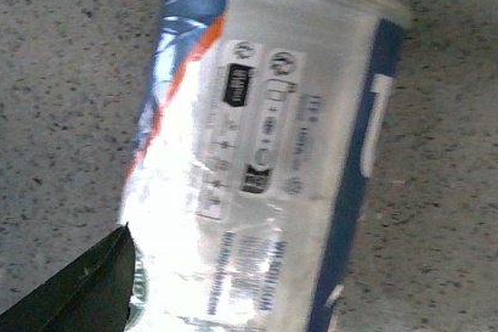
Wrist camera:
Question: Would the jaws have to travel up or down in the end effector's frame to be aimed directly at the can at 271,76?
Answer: Up

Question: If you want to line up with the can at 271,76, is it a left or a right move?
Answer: Left

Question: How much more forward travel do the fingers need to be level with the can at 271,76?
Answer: 3.5 cm

